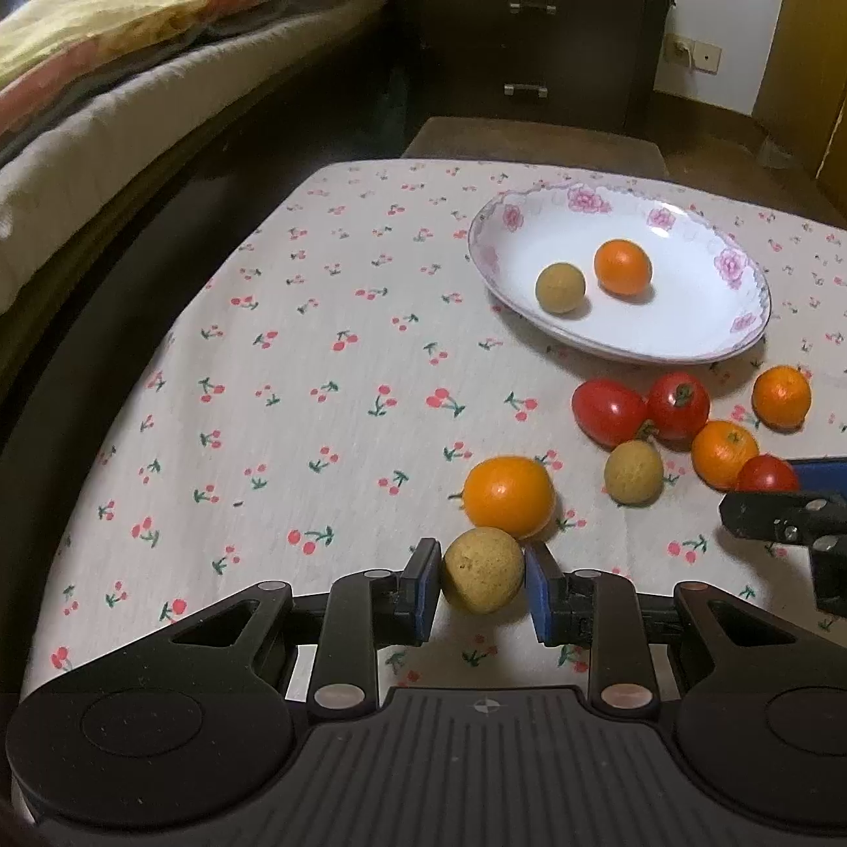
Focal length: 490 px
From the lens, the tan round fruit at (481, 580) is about 140 millimetres away.
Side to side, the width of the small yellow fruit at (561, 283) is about 27 millimetres.
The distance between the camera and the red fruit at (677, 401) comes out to 198 millimetres.
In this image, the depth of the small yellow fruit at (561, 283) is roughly 247 millimetres.
